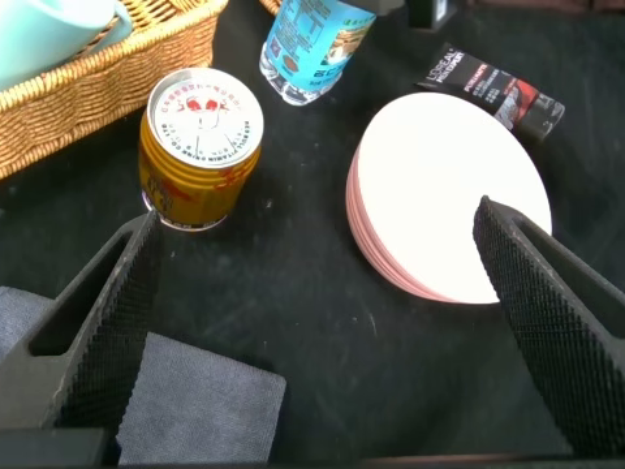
Along the camera's viewing axis, the spot at [599, 370] is 0.077 metres out.
From the lens, the spot at [482, 442] is about 0.304 metres away.
When the spot at [382, 206] and the spot at [535, 306] are compared by camera distance, the farther is the spot at [382, 206].
In camera coordinates, the spot at [324, 173] has a depth of 0.330 metres.
The spot at [498, 323] is at a depth of 0.344 metres.
From the viewpoint of this photo, the spot at [319, 55] is 0.300 metres away.
The vector from the spot at [535, 306] to the spot at [498, 323] has a length of 0.273 metres.
